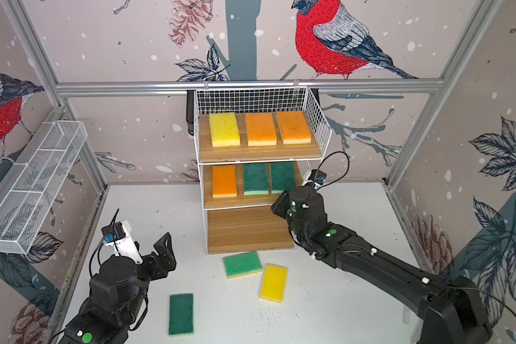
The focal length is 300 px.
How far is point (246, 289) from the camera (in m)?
0.95
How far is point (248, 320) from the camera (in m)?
0.88
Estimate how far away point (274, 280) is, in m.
0.95
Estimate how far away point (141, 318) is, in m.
0.58
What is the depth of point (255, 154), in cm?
73.0
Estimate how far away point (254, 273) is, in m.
0.97
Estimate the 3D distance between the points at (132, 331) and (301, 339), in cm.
48.8
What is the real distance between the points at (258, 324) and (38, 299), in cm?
64.4
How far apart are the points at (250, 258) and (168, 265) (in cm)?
41.5
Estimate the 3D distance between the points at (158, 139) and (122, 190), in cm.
27.7
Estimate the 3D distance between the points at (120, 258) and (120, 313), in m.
0.09
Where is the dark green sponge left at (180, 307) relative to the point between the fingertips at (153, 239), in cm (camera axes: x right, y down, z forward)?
3.0, 21.7, 19.4
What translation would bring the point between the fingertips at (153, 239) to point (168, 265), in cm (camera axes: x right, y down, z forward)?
4.7, 4.6, -6.8
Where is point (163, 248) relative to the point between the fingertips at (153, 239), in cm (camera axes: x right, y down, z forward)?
4.1, 0.8, -8.7
